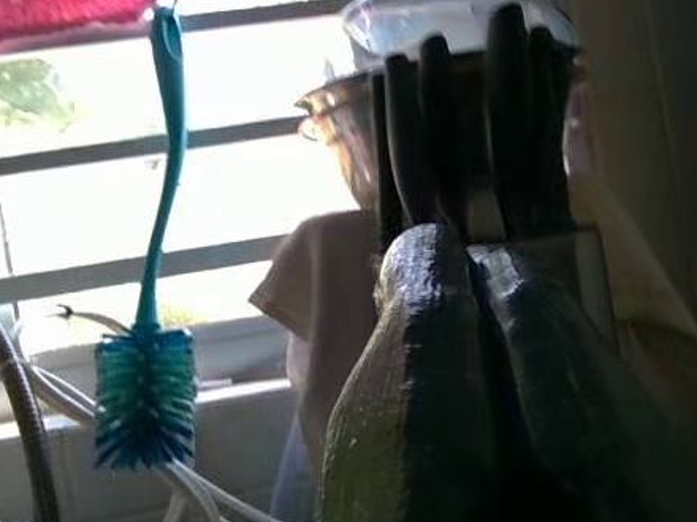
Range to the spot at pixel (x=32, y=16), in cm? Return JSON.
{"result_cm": 54.1}

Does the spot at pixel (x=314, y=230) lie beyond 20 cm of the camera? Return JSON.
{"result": true}

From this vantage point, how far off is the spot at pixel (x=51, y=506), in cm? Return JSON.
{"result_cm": 36.7}

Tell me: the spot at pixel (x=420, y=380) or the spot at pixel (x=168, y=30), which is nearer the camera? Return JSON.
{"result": "spot at pixel (x=420, y=380)"}

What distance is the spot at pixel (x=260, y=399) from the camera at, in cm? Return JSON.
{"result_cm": 52.7}

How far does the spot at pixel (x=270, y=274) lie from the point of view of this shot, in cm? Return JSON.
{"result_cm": 43.7}

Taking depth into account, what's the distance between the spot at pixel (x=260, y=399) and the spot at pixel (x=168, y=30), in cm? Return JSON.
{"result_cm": 29.8}

